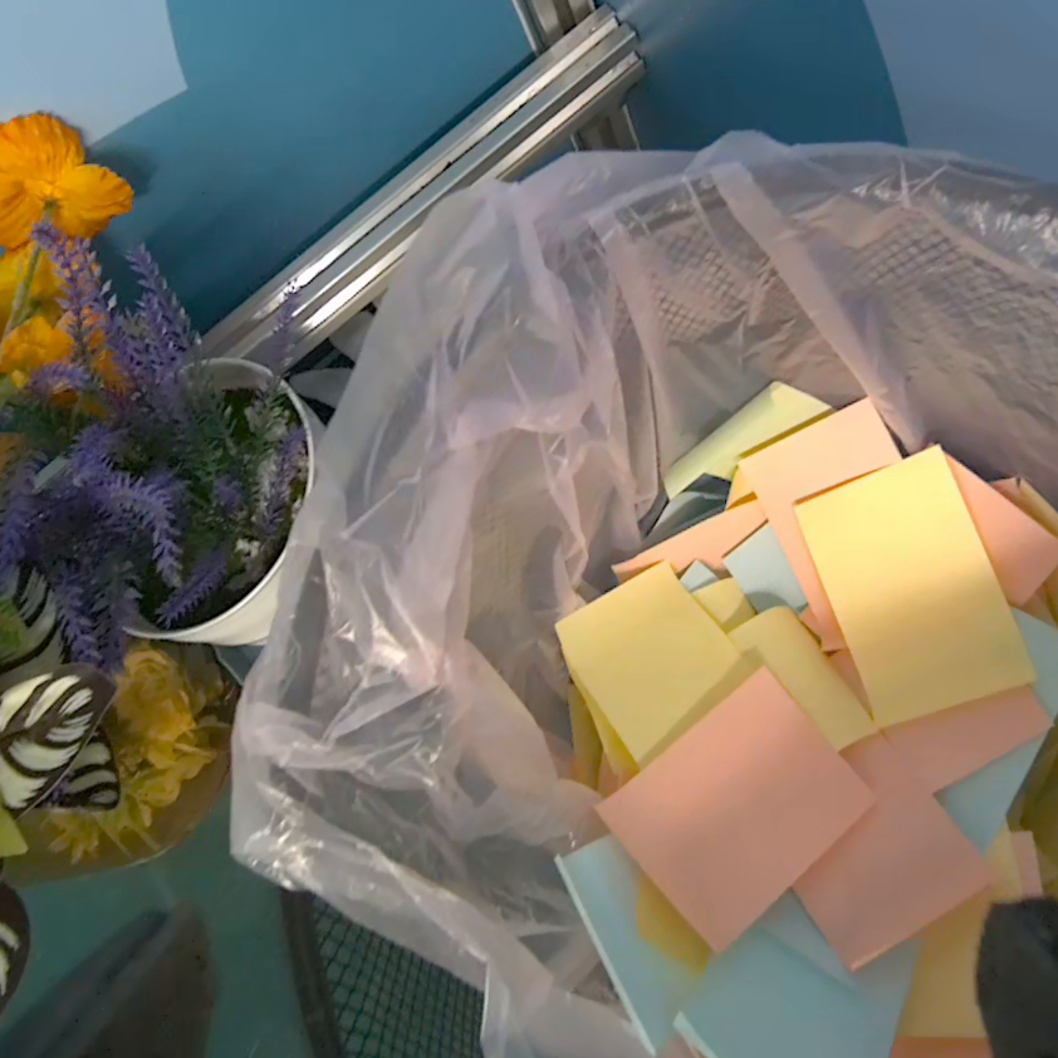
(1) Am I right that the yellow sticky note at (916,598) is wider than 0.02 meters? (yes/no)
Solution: yes
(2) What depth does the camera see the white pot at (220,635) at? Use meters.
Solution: 0.397 meters
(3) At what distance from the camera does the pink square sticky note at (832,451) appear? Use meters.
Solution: 0.254 meters
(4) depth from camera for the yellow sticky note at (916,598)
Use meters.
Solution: 0.245 meters
